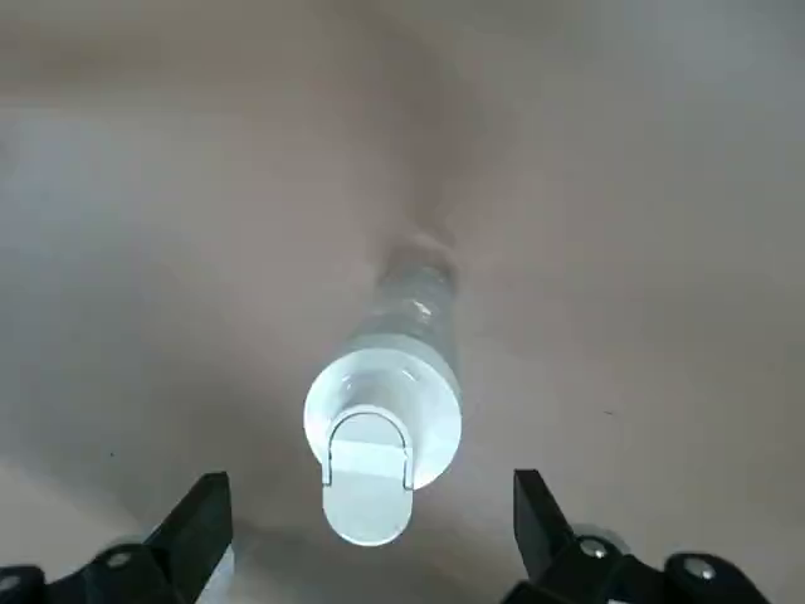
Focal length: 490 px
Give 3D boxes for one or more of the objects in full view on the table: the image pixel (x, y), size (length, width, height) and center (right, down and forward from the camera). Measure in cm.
- white plastic bottle: [383, 420], [5.7, 5.2, 25.9], [0.2, 2.2, 27.4] cm

